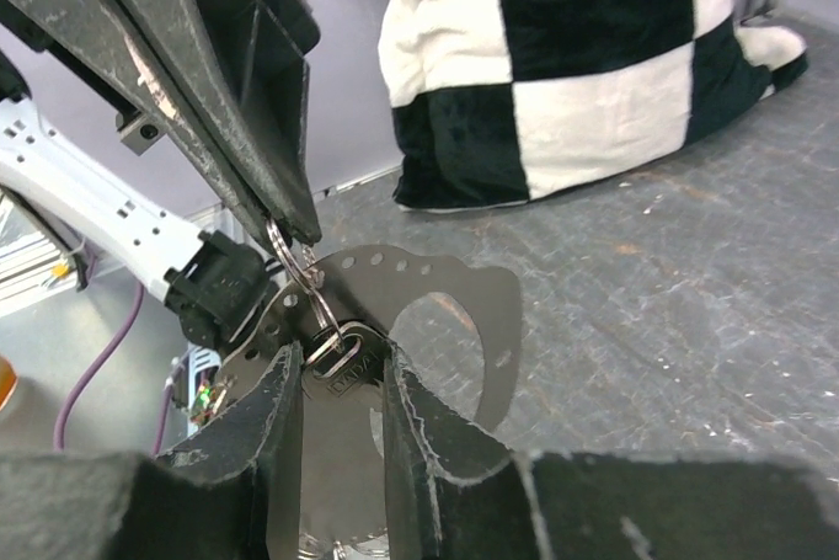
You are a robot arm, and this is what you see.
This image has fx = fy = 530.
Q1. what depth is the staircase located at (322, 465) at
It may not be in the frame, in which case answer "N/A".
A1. N/A

